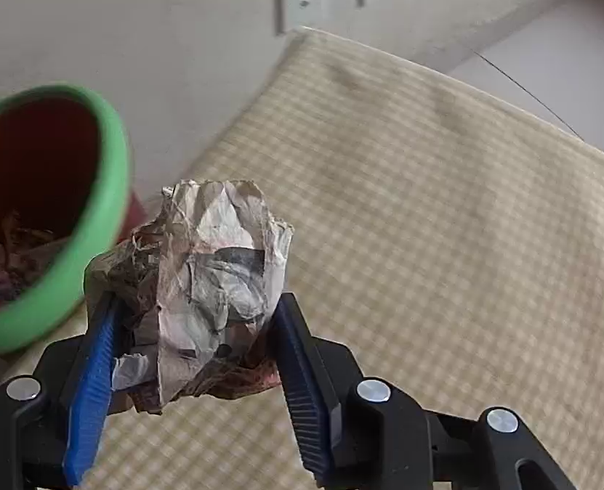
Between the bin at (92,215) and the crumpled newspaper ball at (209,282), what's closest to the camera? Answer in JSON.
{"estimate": "crumpled newspaper ball"}
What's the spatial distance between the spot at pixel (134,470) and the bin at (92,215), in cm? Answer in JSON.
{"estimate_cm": 15.8}
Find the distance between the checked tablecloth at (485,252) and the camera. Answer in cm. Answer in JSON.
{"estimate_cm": 29.3}
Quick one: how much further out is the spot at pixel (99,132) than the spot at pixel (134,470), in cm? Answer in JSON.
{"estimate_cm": 6.5}
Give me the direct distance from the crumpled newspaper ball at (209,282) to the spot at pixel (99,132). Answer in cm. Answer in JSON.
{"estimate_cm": 23.0}
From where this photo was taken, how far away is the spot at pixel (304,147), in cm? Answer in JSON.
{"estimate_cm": 33.5}
